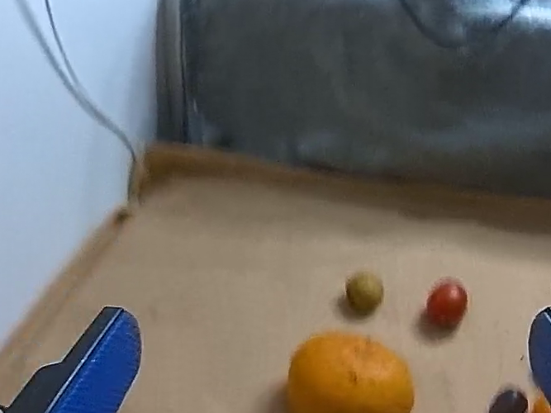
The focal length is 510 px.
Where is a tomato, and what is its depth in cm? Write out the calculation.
Pixel: (448, 300)
Edges: (439, 327), (455, 280)
Apparent span = √((455 - 439)² + (327 - 280)²) = 50 px
Actual span ≈ 3.5 cm
Distance from the camera = focal length × actual span / apparent span = 510 × 3.5 / 50 = 35.7 cm
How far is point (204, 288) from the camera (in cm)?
35.9
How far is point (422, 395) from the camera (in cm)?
29.4
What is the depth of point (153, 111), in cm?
46.4
